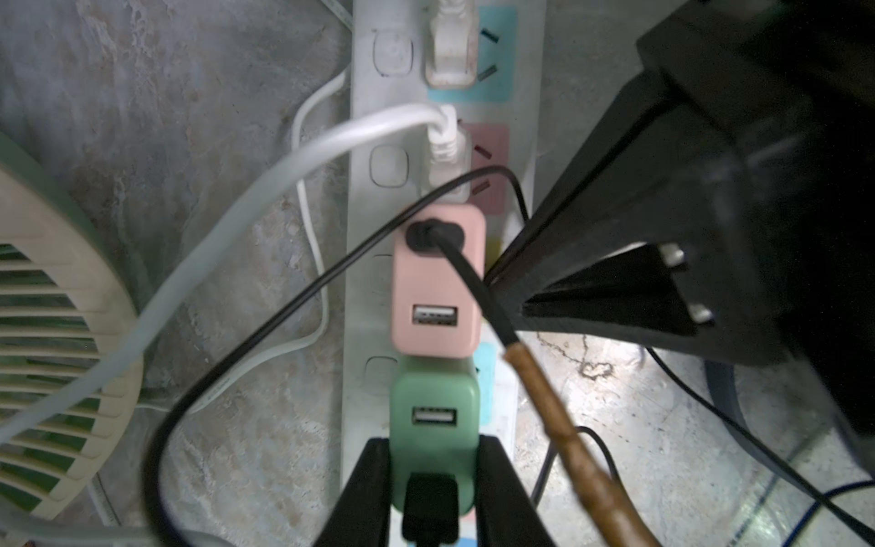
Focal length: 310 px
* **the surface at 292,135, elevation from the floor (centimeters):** 0.0
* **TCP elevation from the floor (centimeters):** 6.7
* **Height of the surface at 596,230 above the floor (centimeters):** 8.0
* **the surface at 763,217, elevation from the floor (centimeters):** 9.5
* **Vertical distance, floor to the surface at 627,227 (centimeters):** 8.4
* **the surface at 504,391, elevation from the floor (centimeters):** 2.8
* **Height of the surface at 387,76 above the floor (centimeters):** 2.7
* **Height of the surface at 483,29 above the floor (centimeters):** 2.9
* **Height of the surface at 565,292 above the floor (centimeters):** 4.7
